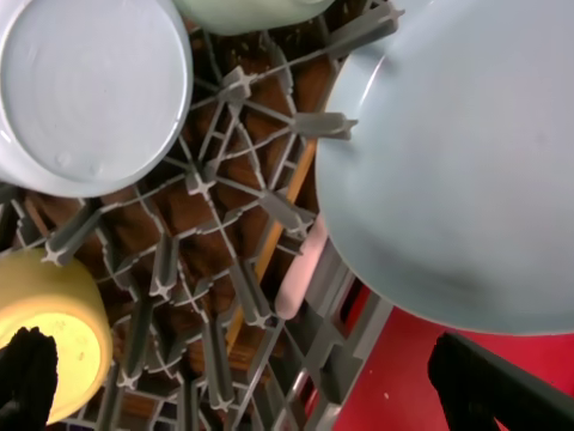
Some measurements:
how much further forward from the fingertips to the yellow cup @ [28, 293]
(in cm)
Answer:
Estimated 6.0 cm.
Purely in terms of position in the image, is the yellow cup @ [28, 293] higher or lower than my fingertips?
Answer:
The yellow cup @ [28, 293] is higher in the image.
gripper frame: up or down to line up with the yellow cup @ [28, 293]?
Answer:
Shift down.
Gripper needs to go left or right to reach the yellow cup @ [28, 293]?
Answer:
Left for the yellow cup @ [28, 293].
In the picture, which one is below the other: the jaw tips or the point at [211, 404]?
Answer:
The point at [211, 404] appears below the jaw tips in the picture.
